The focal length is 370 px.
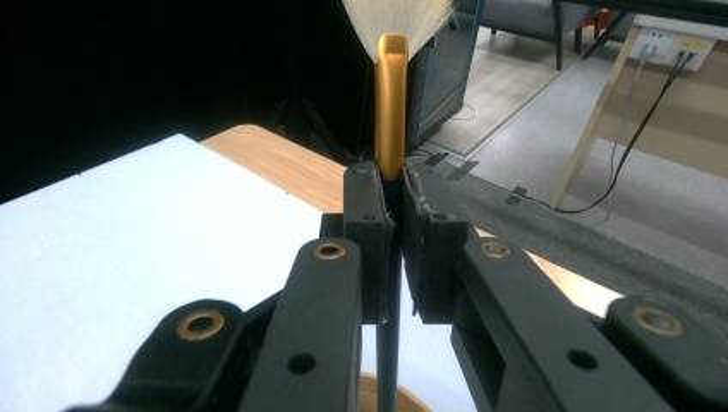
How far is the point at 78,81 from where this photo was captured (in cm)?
77.9

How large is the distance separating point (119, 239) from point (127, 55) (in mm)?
705

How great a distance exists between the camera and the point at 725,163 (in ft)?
3.619

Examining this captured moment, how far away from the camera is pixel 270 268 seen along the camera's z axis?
320mm

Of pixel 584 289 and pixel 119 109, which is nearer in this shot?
pixel 584 289

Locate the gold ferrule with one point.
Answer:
(390, 103)

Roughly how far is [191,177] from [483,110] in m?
2.141

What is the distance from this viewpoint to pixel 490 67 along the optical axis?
2.854 m

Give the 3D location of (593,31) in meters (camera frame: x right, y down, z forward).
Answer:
(2.132, -1.614, 3.437)

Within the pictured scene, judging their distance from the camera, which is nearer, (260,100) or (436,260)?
(436,260)

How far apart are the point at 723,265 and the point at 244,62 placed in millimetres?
1811

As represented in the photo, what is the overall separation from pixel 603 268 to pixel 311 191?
1.292m

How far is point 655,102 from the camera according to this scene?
1123 millimetres

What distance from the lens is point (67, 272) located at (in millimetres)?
309

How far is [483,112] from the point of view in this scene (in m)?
2.255

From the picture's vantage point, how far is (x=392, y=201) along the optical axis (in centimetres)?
11.0

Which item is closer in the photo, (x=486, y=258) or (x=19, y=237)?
(x=486, y=258)

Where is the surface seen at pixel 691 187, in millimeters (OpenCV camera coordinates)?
(1514, -81, 1712)
